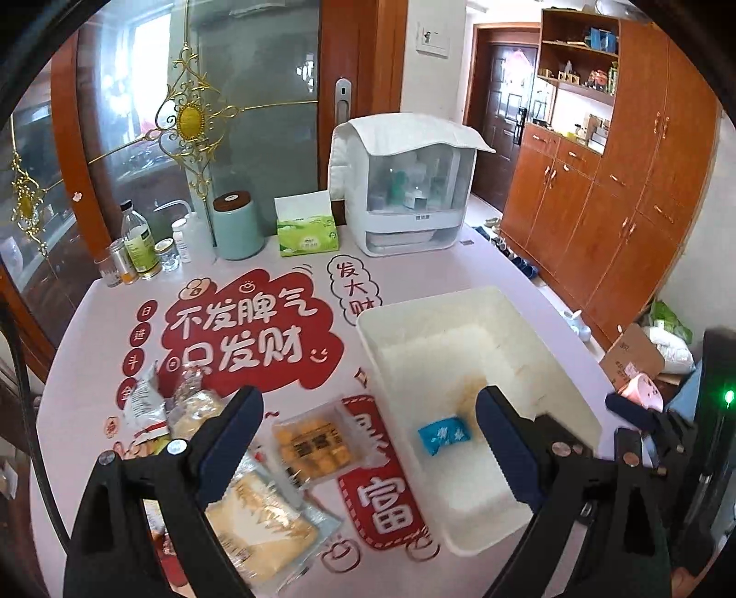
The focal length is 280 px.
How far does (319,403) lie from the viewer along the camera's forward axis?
0.362 m

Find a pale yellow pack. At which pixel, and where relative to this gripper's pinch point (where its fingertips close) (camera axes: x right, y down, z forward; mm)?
[257, 520], offset (-112, 180, 88)

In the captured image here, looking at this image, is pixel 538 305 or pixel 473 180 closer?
pixel 538 305

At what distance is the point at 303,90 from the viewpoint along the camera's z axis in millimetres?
468

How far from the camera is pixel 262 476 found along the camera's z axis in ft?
0.836

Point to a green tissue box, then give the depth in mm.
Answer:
(307, 229), 568 mm

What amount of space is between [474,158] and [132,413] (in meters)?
0.735

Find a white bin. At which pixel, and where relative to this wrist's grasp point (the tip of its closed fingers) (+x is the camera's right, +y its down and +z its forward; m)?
[553,366], offset (0.256, 0.039, 0.190)

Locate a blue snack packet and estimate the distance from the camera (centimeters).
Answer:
(445, 434), 30.9 centimeters

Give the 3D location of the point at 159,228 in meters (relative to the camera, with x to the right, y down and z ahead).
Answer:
(-0.504, -0.204, 0.532)

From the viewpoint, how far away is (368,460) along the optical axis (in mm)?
296

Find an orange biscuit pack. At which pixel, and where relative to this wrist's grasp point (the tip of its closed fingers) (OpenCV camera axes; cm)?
(319, 445), offset (-5.0, 11.0, 14.8)

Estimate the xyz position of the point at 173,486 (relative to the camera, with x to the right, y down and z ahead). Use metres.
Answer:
(-0.051, 0.046, 0.050)

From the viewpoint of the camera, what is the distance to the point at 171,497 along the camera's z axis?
0.154 ft

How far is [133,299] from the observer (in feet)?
1.581

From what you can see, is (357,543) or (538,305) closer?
(357,543)

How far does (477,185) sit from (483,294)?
3021 mm

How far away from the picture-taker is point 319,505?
265mm

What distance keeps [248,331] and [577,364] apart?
23.44 inches

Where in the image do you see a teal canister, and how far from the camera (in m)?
(237,225), 0.527 m

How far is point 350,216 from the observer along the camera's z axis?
59.4 cm

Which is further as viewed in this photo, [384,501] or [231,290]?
[231,290]

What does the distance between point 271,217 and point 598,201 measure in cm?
177.8
